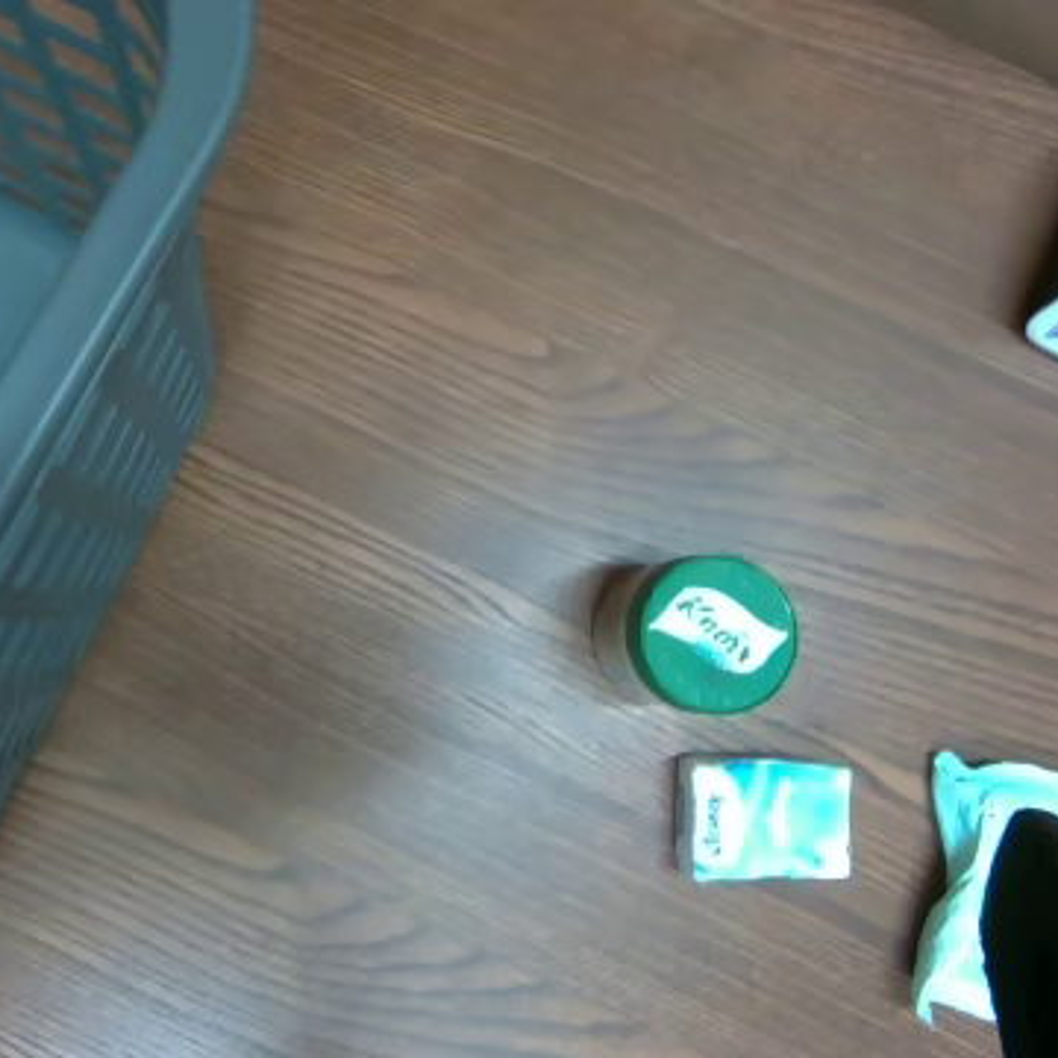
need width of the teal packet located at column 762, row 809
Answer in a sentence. A grasp on the teal packet located at column 762, row 809 requires a jaw opening of about 5.4 centimeters.
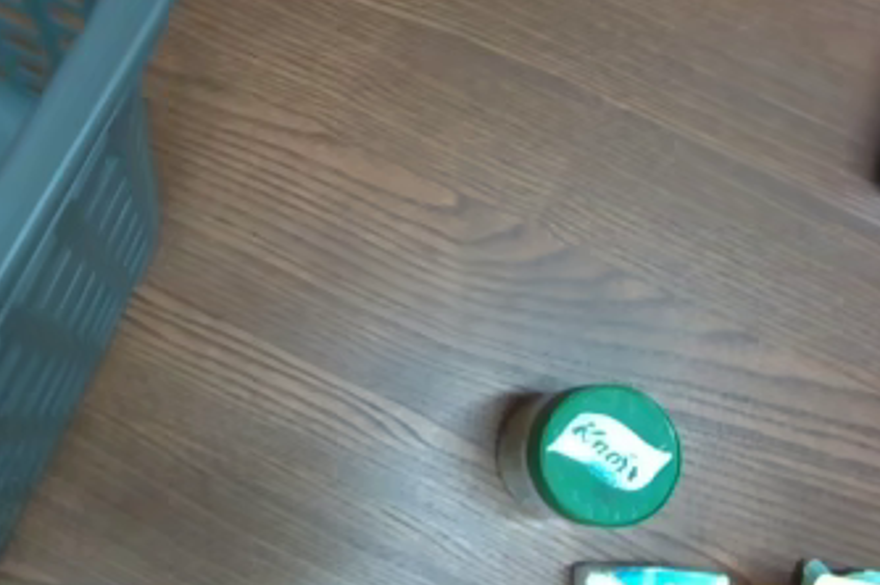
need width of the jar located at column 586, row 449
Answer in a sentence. A grasp on the jar located at column 586, row 449 requires a jaw opening of about 6.2 centimeters.
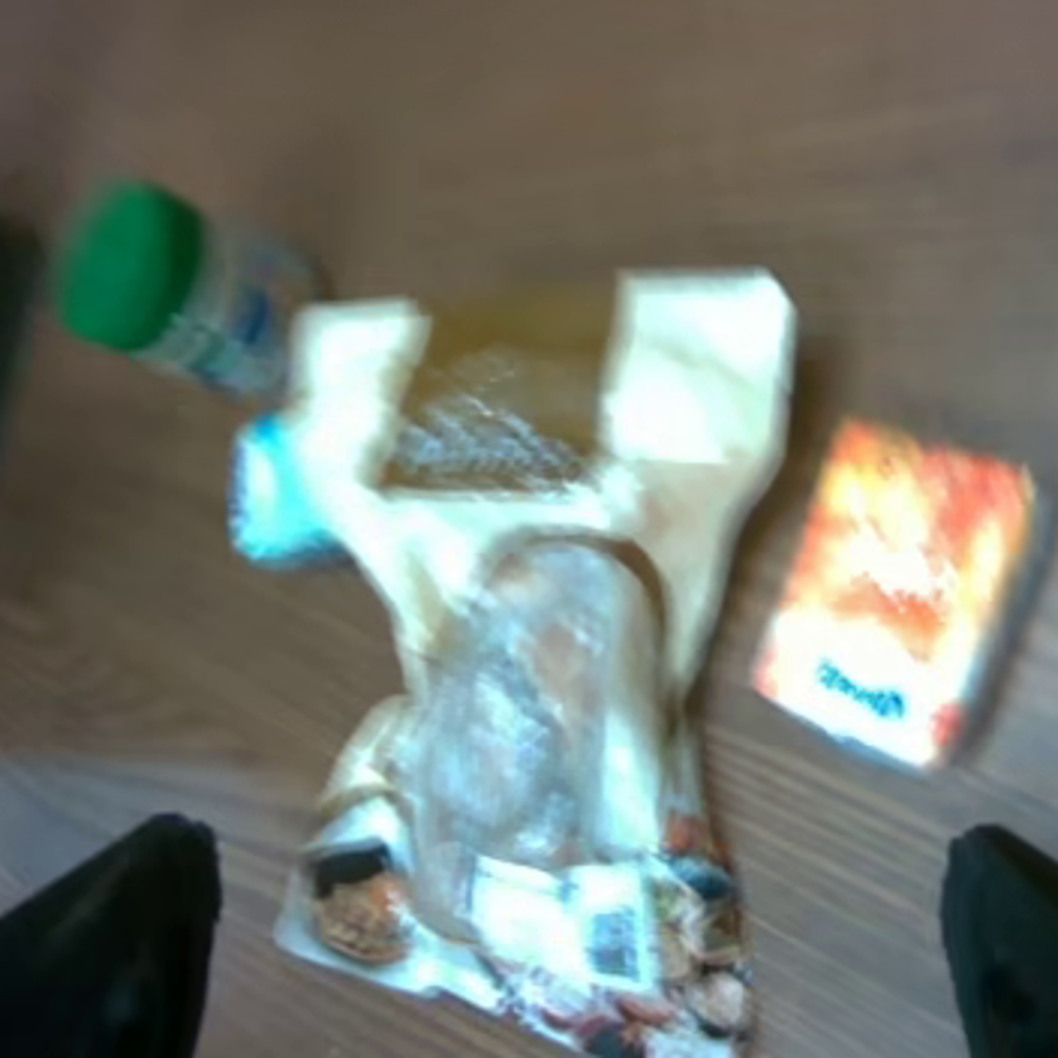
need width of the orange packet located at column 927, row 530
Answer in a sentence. A grasp on the orange packet located at column 927, row 530 requires a jaw opening of about 5.3 centimeters.
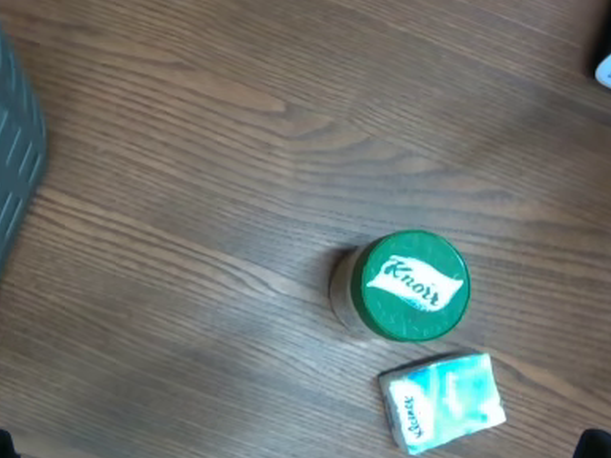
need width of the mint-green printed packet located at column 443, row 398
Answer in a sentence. A grasp on the mint-green printed packet located at column 443, row 398 requires a jaw opening of about 5.3 centimeters.
